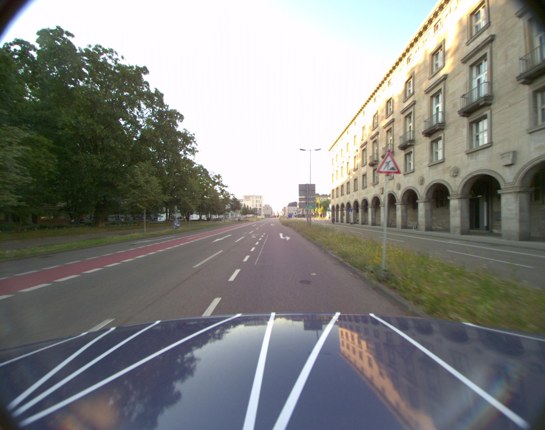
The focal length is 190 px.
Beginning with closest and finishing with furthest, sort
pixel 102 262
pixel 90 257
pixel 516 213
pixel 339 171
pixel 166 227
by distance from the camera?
pixel 102 262, pixel 90 257, pixel 516 213, pixel 166 227, pixel 339 171

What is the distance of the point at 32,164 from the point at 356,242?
19481 millimetres

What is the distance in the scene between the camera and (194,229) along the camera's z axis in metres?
25.3

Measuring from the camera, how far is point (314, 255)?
7.89 metres

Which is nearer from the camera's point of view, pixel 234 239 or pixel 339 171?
pixel 234 239

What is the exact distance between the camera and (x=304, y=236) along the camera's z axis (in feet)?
45.1

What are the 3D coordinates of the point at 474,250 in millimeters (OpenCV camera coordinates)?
(10368, 1740, 9883)

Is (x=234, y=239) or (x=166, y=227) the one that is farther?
(x=166, y=227)

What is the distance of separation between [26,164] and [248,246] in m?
14.2

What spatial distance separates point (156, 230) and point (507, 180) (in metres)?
32.5

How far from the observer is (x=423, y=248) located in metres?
10.3

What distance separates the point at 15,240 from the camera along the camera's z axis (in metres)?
12.7

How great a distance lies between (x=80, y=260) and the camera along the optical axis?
27.0ft

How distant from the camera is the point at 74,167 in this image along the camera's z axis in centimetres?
1894

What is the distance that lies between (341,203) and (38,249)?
146 ft

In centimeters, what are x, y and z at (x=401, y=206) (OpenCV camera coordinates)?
(1516, -122, 2259)

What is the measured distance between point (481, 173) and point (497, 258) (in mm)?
9162

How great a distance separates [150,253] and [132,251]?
1.66m

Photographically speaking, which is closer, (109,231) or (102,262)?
(102,262)

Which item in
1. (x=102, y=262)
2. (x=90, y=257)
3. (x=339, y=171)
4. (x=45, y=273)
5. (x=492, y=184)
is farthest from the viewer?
(x=339, y=171)

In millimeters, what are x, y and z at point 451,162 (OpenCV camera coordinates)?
(14981, -4620, 16094)

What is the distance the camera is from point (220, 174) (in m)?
56.4

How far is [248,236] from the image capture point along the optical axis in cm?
1581
